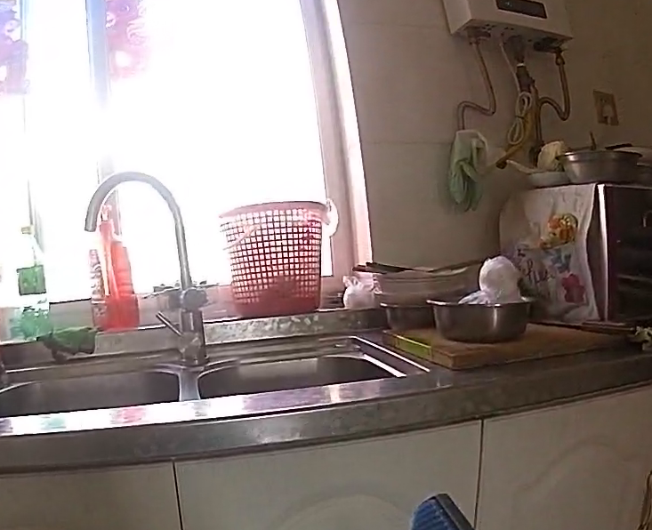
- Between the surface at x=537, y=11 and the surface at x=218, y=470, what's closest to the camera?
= surface at x=218, y=470
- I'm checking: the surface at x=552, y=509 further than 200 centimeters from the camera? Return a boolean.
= False
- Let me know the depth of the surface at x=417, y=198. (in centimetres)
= 122.7
